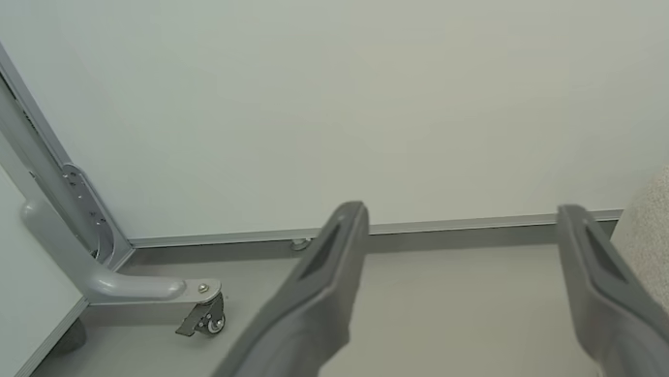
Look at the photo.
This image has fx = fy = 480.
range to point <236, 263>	36.7 inches
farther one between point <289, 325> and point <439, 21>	point <439, 21>
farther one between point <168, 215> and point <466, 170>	point <168, 215>
